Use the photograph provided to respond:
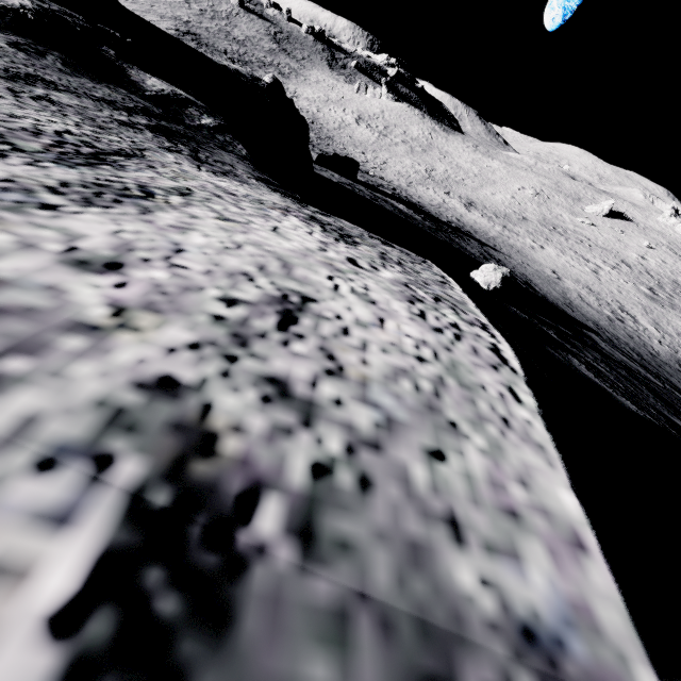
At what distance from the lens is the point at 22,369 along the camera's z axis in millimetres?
291

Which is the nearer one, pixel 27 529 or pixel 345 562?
pixel 27 529

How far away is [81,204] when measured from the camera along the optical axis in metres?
0.61

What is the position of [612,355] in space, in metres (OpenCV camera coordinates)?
(7.90, 0.45, 9.90)

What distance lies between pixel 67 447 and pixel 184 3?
110 m

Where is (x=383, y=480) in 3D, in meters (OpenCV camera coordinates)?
(0.04, 0.14, 0.34)

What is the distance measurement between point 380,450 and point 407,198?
2687 centimetres

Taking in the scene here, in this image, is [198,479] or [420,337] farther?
[420,337]

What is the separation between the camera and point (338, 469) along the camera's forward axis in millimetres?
332

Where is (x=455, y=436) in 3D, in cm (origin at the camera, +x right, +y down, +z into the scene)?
(15, 12, 44)

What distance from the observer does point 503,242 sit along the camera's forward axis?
27016 mm

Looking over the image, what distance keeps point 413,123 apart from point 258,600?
251 feet

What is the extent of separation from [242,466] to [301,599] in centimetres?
11

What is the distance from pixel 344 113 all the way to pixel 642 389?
220 feet

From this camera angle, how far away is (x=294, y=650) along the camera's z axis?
213mm

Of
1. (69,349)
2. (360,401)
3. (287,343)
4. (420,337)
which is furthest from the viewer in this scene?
(420,337)

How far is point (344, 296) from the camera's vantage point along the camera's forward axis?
65 cm

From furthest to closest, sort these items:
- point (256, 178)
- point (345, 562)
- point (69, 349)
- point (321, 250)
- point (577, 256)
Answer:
1. point (577, 256)
2. point (256, 178)
3. point (321, 250)
4. point (69, 349)
5. point (345, 562)

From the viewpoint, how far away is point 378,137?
2110 inches

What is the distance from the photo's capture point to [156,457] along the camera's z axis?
0.28m

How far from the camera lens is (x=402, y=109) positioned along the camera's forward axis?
67000mm

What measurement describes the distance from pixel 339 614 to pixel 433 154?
62775 mm
